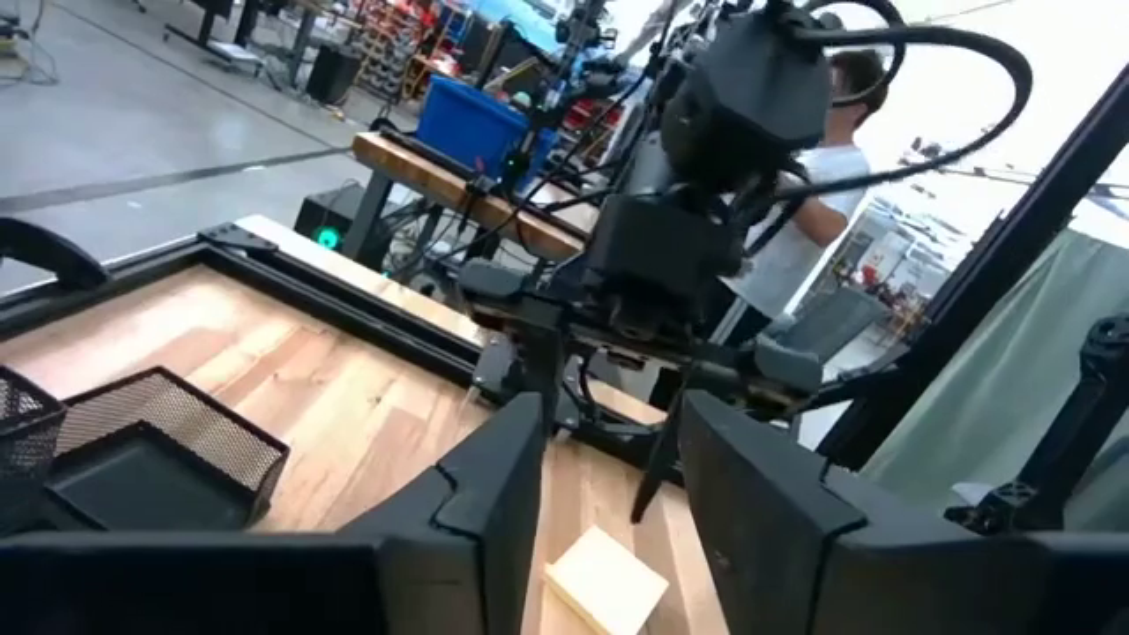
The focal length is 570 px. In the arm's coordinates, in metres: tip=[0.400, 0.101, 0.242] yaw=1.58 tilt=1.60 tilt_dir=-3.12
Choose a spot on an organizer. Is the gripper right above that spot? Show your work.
Organizer: pixel (32, 413)
Spot straight below the gripper: below the picture
Gap right in the picture ≈ -0.186 m
Gap up in the picture ≈ 0.118 m
Picture right, in the arm's axes = (cos(yaw), sin(yaw)) = (cos(1.58), sin(1.58)) = (-0.009, 1.000)
Picture up, in the arm's axes = (-sin(yaw), cos(yaw)) = (-1.000, -0.009)
Move = gap right × picture right + gap up × picture up = -0.186 × (-0.009, 1.000) + 0.118 × (-1.000, -0.009) = (-0.116, -0.187) m
New position = tip + move = (0.400, 0.101) + (-0.116, -0.187) = (0.284, -0.086) m
Distance to move = √((-0.116)² + (-0.187)²) = 0.220 m
Lined up (within 0.02 m)? 0.220 ≥ 0.02, so no
